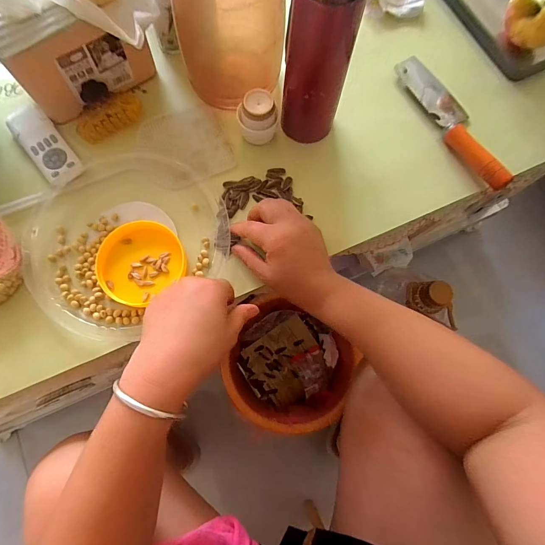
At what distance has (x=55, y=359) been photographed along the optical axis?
34.3 centimetres

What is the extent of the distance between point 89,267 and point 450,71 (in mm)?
550

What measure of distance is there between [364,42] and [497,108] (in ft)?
0.681

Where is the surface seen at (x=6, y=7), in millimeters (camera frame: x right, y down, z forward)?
(-282, -277, 346)

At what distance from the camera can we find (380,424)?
36.9cm

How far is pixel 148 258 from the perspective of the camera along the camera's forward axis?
36.8 cm

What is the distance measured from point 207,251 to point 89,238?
5.74 inches

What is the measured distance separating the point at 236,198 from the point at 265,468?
2.154ft

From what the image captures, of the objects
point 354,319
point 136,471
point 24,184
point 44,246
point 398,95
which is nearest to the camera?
point 136,471

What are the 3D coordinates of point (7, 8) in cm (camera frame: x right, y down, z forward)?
(-28.2, -27.7, 34.7)

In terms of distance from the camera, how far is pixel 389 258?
71.9 centimetres

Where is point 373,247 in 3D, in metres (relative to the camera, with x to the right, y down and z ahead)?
(0.138, -0.031, 0.455)

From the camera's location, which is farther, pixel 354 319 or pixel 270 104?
pixel 270 104

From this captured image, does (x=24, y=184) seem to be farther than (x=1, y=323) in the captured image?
Yes

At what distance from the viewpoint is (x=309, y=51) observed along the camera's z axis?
0.340 meters

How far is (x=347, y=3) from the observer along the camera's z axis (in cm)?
29.9

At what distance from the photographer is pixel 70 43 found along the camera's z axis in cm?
37.0

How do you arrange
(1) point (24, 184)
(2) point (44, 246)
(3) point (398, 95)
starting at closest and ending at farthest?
1. (2) point (44, 246)
2. (1) point (24, 184)
3. (3) point (398, 95)

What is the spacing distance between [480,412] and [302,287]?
189 mm

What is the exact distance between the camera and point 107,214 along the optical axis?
15.39 inches

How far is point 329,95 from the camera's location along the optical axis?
384 mm

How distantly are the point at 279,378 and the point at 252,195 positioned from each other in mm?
375

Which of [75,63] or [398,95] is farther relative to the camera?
[398,95]
